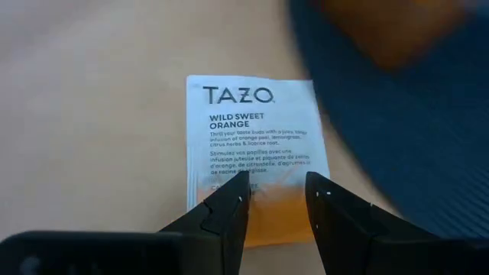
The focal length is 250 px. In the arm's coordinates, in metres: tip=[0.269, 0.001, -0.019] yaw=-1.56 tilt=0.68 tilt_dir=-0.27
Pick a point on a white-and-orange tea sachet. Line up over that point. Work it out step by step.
White-and-orange tea sachet: at (256, 131)
Where the gripper would land: (265, 185)
Gap right in the image ≈ -0.004 m
Gap up in the image ≈ 0.027 m
Image right, in the arm's axes = (cos(yaw), sin(yaw)) = (cos(-1.56), sin(-1.56)) = (0.011, -1.000)
Image up, in the arm's axes = (-sin(yaw), cos(yaw)) = (1.000, 0.011)
Move = gap right × image right + gap up × image up = -0.004 × (0.011, -1.000) + 0.027 × (1.000, 0.011) = (0.027, 0.004) m
Goal = tip + move = (0.269, 0.001) + (0.027, 0.004) = (0.296, 0.005) m
Length of the move = √(0.027² + 0.004²) = 0.027 m
Lined up already (within 0.02 m)? 0.027 ≥ 0.02, so no
